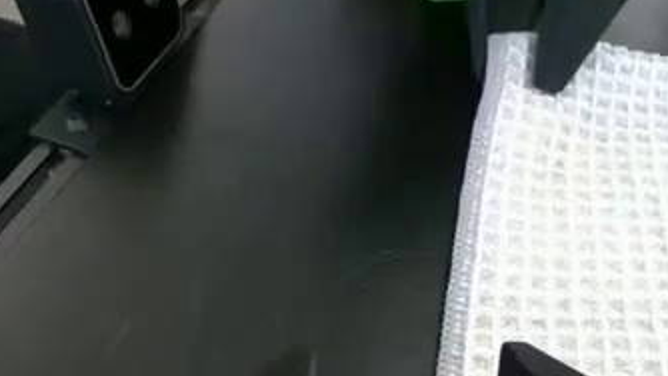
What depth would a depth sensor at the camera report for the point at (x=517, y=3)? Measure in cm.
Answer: 23.7
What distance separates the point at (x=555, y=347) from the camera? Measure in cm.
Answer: 16.9
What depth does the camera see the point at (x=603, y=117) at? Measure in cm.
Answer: 22.6
